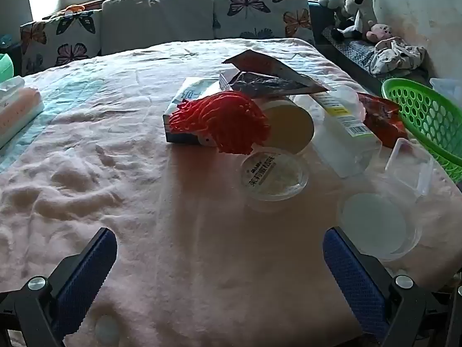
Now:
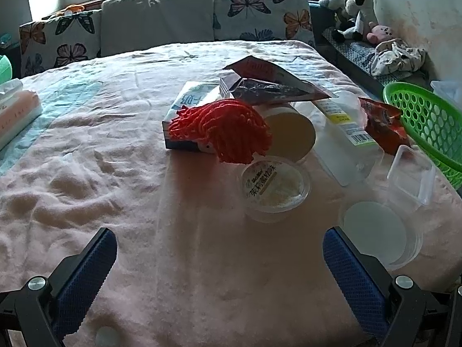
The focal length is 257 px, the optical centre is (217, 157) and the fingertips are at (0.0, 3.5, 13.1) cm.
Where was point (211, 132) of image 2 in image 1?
[210, 123]
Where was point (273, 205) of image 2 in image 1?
[272, 194]
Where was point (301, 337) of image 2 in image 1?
[303, 326]
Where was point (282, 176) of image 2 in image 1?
[281, 167]
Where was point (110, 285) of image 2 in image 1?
[111, 275]
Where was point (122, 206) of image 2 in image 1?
[123, 198]
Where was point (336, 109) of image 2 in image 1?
[335, 102]
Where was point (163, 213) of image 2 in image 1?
[163, 204]
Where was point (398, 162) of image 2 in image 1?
[396, 154]
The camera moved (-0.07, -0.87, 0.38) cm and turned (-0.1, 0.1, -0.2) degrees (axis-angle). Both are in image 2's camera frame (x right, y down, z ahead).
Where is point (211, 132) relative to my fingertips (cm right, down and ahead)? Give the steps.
In image 1: (210, 123)
Lens distortion: small
With the camera's turn undone = (210, 123) rotated by (0.1, -0.1, 0.2) degrees = (210, 123)
Parallax in y = 123 - 132 = -9 px, too small to triangulate
Depth: about 21.7 cm
Right of the camera = (x - centre x) * depth / focal length = (211 - 217) * 21.7 / 257 = -0.5 cm
Down from the camera = (y - centre y) * depth / focal length = (132 - 157) * 21.7 / 257 = -2.1 cm
From the fingertips = (right, down, depth) - fingertips = (-0.5, -2.1, 21.7) - (0.0, 3.5, 13.1) = (-0.5, -5.6, 8.6) cm
Is that point where the fingertips would close? no
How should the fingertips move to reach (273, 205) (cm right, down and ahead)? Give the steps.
In image 1: (272, 194)
Lens distortion: small
With the camera's turn undone = (272, 194) rotated by (0.1, -0.1, 0.2) degrees = (271, 194)
Parallax in y = 194 - 205 = -11 px
Pixels from centre = 194 - 157 = 37 px
Depth = (focal length * move down - pixels from centre * move ahead) / parallax = (257 * (-0.87) - 37 * 0.38) / (-11) = (-223.59 - 14.06) / (-11) = -237.65 / (-11) = 21.6 cm
Right of the camera = (x - centre x) * depth / focal length = (273 - 217) * 21.6 / 257 = 4.7 cm
Down from the camera = (y - centre y) * depth / focal length = (205 - 157) * 21.6 / 257 = 4.0 cm
From the fingertips = (right, down, depth) - fingertips = (4.7, 4.0, 21.6) - (0.0, 3.5, 13.1) = (4.7, 0.5, 8.5) cm
Is that point where the fingertips would close? no
